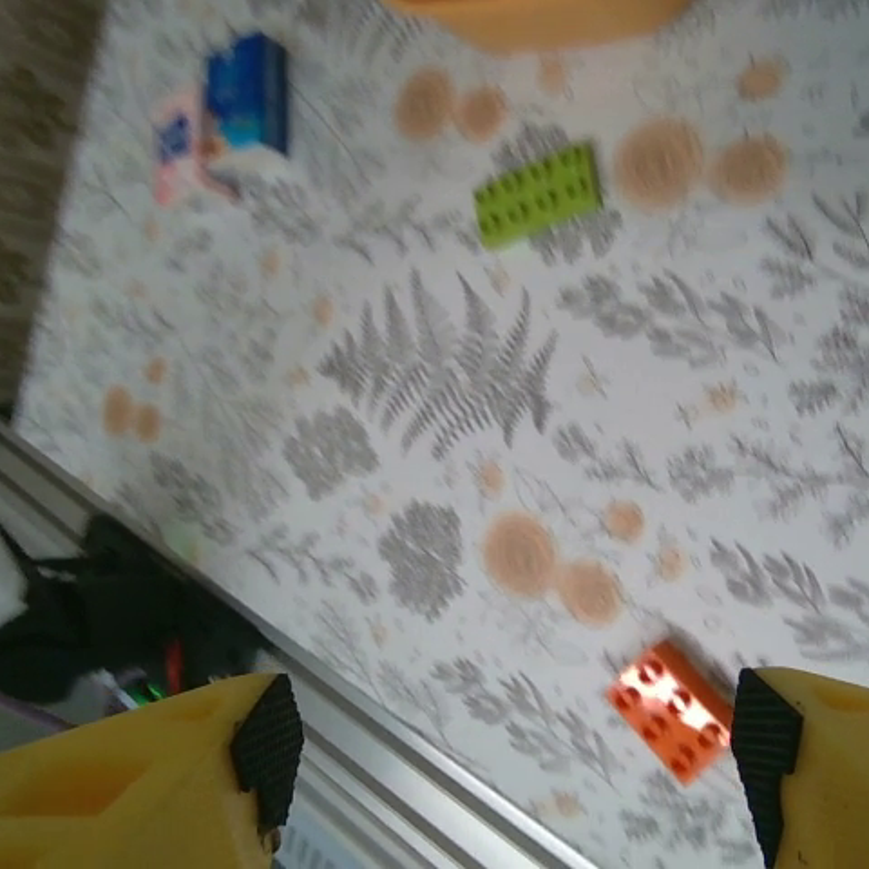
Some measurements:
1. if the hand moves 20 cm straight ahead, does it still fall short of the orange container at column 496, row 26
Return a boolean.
True
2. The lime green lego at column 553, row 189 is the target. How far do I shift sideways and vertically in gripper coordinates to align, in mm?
22 to the right / 35 up
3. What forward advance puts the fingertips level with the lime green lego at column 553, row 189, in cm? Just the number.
28.3
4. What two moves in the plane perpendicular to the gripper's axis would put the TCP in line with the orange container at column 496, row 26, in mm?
4 to the left / 105 up
